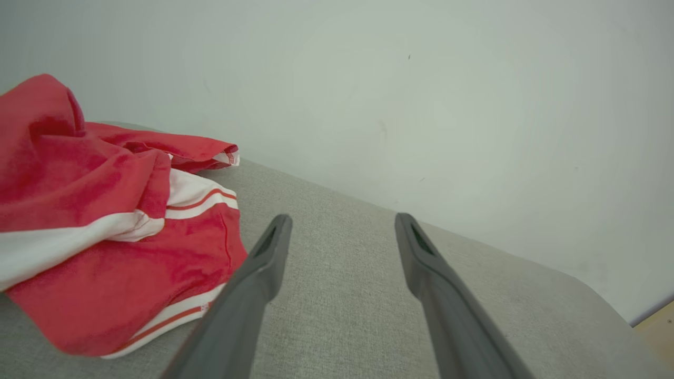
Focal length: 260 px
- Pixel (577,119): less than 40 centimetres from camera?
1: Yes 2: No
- 2
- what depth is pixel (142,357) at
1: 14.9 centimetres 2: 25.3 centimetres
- 1
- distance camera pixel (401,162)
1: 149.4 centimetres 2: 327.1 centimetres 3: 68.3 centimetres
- 3
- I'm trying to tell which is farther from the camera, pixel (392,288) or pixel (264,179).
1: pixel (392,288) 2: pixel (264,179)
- 2
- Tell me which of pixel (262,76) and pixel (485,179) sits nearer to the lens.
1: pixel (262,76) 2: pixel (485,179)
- 1
